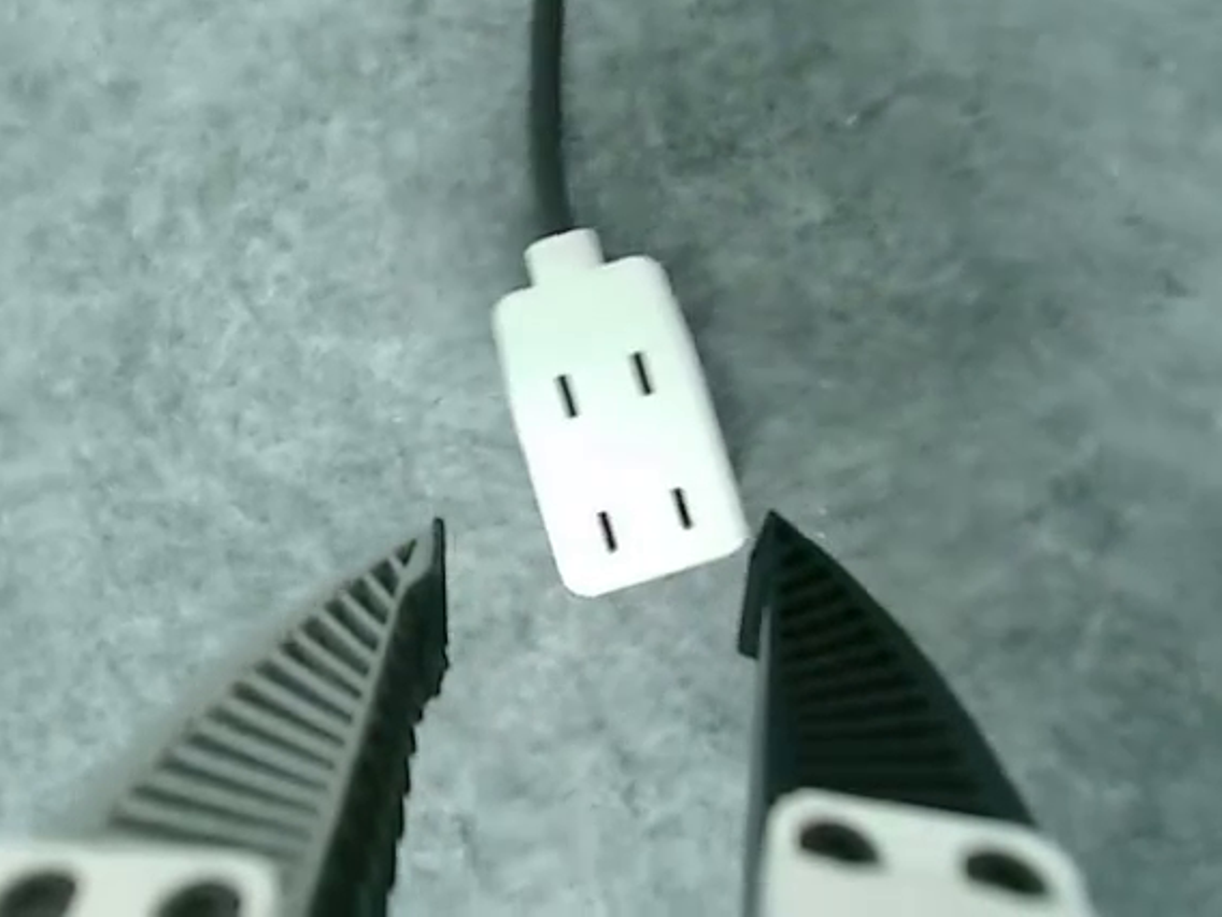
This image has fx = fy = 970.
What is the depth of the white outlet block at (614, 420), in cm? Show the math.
Physical span ≈ 5.4 cm
Edge pixels: (560, 236), (661, 576)
Apparent span = √((661 - 560)² + (576 - 236)²) = 355 px
Distance from the camera = focal length · physical span / apparent span = 970 · 5.4 / 355 = 14.8 cm
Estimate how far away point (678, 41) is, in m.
0.161
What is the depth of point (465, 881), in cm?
18.7
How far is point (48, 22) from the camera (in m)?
0.171
